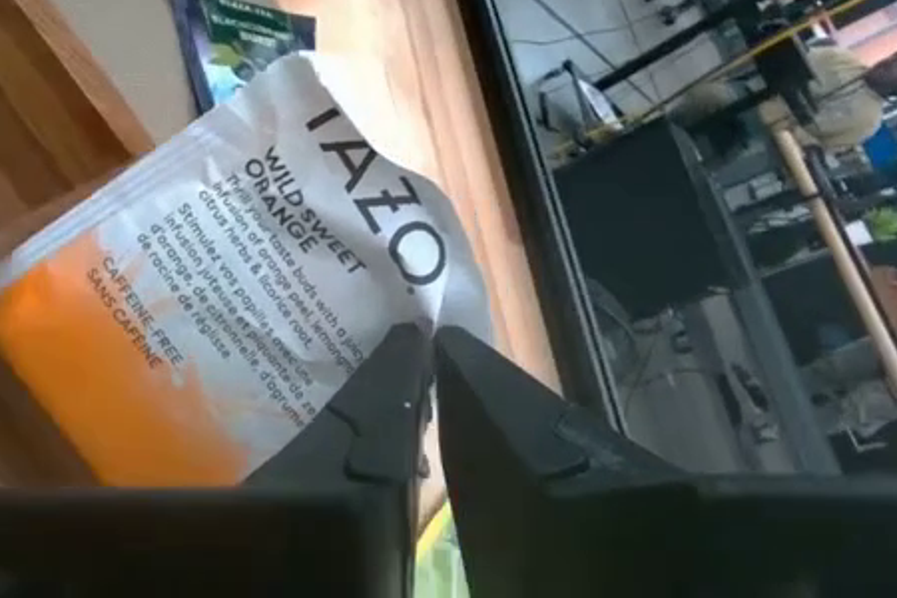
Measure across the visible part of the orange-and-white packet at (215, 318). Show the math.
True size ≈ 7.2 cm
Endpoints: (63, 427), (417, 175)
Size in pixels = sqrt((417 - 63)^2 + (427 - 175)^2) = 435 px
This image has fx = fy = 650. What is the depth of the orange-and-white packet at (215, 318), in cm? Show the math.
Distance = focal length * true size / size in pixels = 650 * 7.2 / 435 = 10.8 cm
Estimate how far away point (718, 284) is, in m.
1.91
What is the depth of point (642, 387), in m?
2.25
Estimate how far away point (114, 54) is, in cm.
19.7
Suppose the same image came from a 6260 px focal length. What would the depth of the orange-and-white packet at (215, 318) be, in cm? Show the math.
Distance = focal length * true size / size in pixels = 6260 * 7.2 / 435 = 103.6 cm
